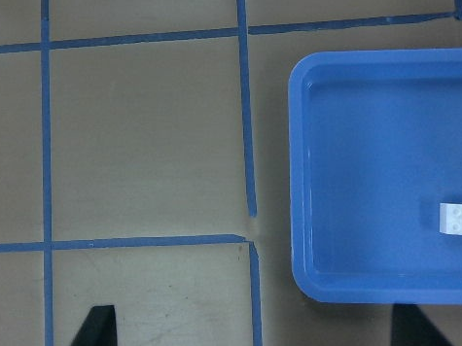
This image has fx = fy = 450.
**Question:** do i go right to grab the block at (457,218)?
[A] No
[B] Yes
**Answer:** [B]

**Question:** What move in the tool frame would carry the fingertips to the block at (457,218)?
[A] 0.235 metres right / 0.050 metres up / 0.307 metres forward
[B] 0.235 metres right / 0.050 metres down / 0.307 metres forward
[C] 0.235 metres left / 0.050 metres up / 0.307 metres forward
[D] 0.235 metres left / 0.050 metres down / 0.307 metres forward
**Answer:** [B]

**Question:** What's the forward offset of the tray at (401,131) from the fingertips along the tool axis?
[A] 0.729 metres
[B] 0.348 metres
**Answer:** [B]

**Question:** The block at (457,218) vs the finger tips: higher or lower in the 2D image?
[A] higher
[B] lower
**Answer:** [A]

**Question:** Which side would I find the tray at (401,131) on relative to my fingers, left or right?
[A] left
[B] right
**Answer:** [B]

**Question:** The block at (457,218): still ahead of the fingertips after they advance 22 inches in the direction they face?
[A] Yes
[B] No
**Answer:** [B]

